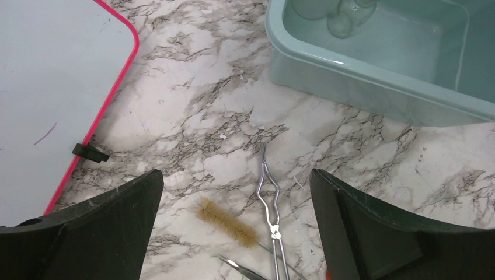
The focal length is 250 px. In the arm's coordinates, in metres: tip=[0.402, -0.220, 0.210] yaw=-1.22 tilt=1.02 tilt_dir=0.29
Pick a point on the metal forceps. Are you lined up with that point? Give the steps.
Metal forceps: pixel (271, 204)
Where the gripper would land if it went straight down: (229, 177)
Offset right in the picture ~ 0.058 m
Offset up in the picture ~ -0.035 m
Picture right, in the arm's axes = (cos(yaw), sin(yaw)) = (cos(-1.22), sin(-1.22)) = (0.344, -0.939)
Picture up, in the arm's axes = (-sin(yaw), cos(yaw)) = (0.939, 0.344)
Move = offset right * picture right + offset up * picture up = 0.058 * (0.344, -0.939) + (-0.035) * (0.939, 0.344) = (-0.013, -0.067) m
New position = tip + move = (0.402, -0.220) + (-0.013, -0.067) = (0.389, -0.287) m
Length of the move = sqrt((-0.013)**2 + (-0.067)**2) = 0.068 m
Lined up (within 0.02 m)? 0.068 >= 0.02, so no
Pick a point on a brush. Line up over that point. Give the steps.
Brush: pixel (227, 223)
Where the gripper would land if it went straight down: (229, 177)
Offset right in the picture ~ -0.001 m
Offset up in the picture ~ -0.055 m
Picture right, in the arm's axes = (cos(yaw), sin(yaw)) = (cos(-1.22), sin(-1.22)) = (0.344, -0.939)
Picture up, in the arm's axes = (-sin(yaw), cos(yaw)) = (0.939, 0.344)
Move = offset right * picture right + offset up * picture up = -0.001 * (0.344, -0.939) + (-0.055) * (0.939, 0.344) = (-0.052, -0.018) m
New position = tip + move = (0.402, -0.220) + (-0.052, -0.018) = (0.350, -0.238) m
Length of the move = sqrt((-0.052)**2 + (-0.018)**2) = 0.055 m
Lined up to begin with (within 0.02 m)? 0.055 >= 0.02, so no
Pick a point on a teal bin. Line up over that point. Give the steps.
Teal bin: pixel (362, 87)
Where the gripper would land if it went straight down: (229, 177)
Offset right in the picture ~ 0.131 m
Offset up in the picture ~ 0.090 m
Picture right, in the arm's axes = (cos(yaw), sin(yaw)) = (cos(-1.22), sin(-1.22)) = (0.344, -0.939)
Picture up, in the arm's axes = (-sin(yaw), cos(yaw)) = (0.939, 0.344)
Move = offset right * picture right + offset up * picture up = 0.131 * (0.344, -0.939) + 0.090 * (0.939, 0.344) = (0.130, -0.092) m
New position = tip + move = (0.402, -0.220) + (0.130, -0.092) = (0.532, -0.312) m
Length of the move = sqrt(0.130**2 + (-0.092)**2) = 0.159 m
Lined up to begin with (within 0.02 m)? 0.159 >= 0.02, so no
